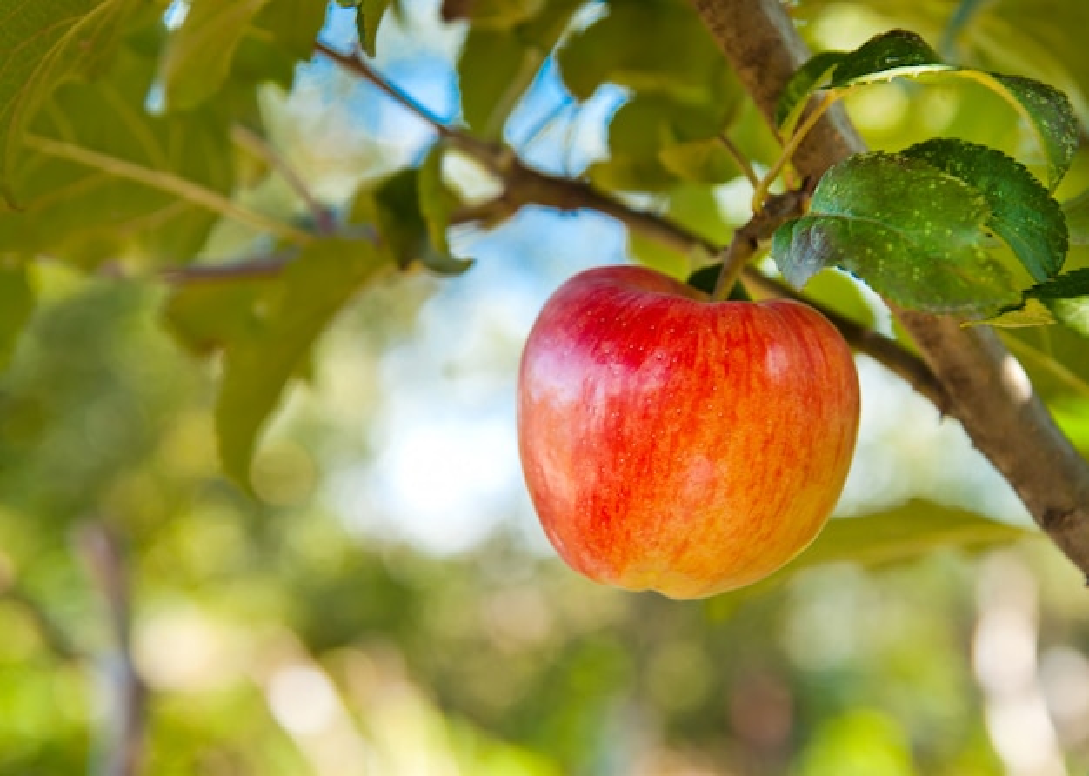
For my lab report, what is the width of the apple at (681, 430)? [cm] 7.6 cm
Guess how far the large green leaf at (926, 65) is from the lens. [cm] 34.2 cm
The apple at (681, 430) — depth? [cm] 39.4 cm
